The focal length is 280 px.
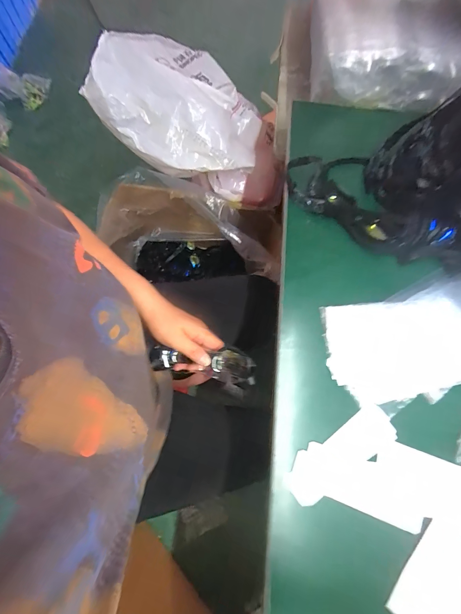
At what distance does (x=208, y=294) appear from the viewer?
0.619m

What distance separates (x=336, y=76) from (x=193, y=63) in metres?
0.501

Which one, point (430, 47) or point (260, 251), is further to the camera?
point (260, 251)

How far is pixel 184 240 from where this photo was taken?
1082 mm

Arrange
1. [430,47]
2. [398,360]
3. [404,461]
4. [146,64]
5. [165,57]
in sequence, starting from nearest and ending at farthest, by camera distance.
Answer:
[404,461] → [398,360] → [430,47] → [146,64] → [165,57]

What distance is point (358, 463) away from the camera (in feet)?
1.075

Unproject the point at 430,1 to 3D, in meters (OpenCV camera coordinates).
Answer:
(0.372, -0.570, 0.522)

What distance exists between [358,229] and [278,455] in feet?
1.144

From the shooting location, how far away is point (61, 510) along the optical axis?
0.164 meters

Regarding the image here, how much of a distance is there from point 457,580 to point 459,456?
4.82 inches

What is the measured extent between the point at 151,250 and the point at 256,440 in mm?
772

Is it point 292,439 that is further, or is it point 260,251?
point 260,251

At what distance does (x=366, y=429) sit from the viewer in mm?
340

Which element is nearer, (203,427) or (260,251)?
(203,427)

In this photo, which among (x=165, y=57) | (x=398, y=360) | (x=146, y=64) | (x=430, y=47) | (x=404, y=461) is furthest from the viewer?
(x=165, y=57)

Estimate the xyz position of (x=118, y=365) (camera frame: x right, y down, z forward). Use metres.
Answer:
(-0.116, 0.060, 0.289)

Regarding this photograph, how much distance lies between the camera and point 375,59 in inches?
19.60

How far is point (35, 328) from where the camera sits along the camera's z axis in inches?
7.84

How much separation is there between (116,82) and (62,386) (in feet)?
2.653

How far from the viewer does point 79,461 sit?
0.203m

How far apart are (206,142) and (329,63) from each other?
34.1cm

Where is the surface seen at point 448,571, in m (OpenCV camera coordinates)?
(0.233, 0.283, 0.300)

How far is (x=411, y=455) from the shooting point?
0.335 meters
